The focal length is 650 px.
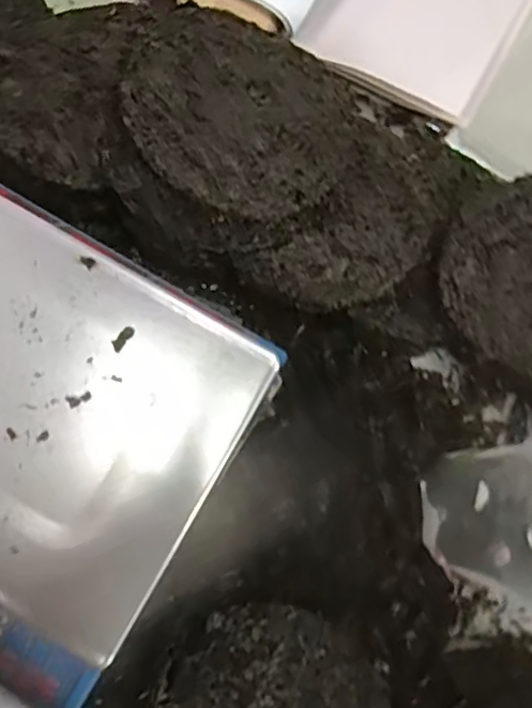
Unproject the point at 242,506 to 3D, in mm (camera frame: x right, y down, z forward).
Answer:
(-21, 132, 568)

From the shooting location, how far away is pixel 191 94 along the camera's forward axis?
538 mm

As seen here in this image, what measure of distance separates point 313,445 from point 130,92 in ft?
1.104

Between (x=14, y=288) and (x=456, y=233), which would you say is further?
(x=456, y=233)

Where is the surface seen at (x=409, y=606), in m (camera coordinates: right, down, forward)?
(0.124, 0.220, 0.582)

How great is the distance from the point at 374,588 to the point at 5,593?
1.011 ft

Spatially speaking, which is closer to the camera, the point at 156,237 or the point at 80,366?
the point at 80,366

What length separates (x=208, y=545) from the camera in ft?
1.824

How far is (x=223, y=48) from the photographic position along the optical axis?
55.8cm

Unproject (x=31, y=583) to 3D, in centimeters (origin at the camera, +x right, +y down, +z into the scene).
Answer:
(-14.8, 14.4, 40.6)

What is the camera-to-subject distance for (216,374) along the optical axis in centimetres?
43.6

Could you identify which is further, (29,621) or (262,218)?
(262,218)

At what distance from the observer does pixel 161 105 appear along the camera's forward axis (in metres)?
0.528

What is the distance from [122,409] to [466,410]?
350mm

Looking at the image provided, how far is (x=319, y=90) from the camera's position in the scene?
22.88 inches

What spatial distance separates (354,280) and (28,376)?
0.958 ft

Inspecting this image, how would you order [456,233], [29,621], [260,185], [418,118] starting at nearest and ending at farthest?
1. [29,621]
2. [260,185]
3. [456,233]
4. [418,118]

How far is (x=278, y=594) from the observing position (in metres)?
0.546

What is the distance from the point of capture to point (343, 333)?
62.4 cm

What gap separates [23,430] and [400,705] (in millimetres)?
374

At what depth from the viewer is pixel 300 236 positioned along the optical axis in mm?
577

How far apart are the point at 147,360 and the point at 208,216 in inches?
6.56

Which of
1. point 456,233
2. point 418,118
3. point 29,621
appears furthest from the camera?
point 418,118
